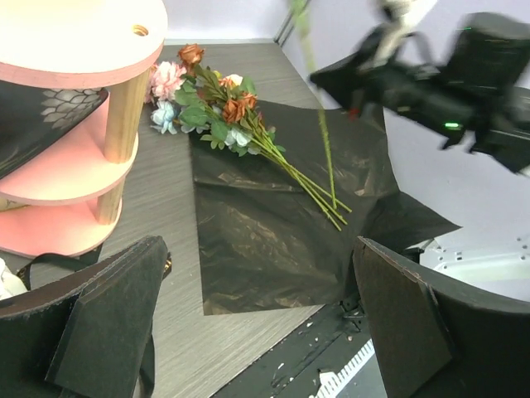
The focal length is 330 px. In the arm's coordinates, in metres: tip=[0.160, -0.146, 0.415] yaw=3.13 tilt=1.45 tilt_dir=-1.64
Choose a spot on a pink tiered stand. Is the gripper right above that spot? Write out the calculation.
Pink tiered stand: pixel (60, 43)
Where the gripper would land: (138, 349)
Gap right in the image ≈ -0.123 m
Gap up in the image ≈ 0.136 m
Image right, in the arm's axes = (cos(yaw), sin(yaw)) = (cos(3.13), sin(3.13)) = (-1.000, 0.012)
Image up, in the arm's axes = (-sin(yaw), cos(yaw)) = (-0.012, -1.000)
Move = gap right × image right + gap up × image up = -0.123 × (-1.000, 0.012) + 0.136 × (-0.012, -1.000) = (0.121, -0.137) m
Target = tip + move = (0.160, -0.146) + (0.121, -0.137) = (0.281, -0.283) m
Length of the move = √(0.121² + (-0.137)²) = 0.183 m
Lined up (within 0.02 m)? 0.183 ≥ 0.02, so no
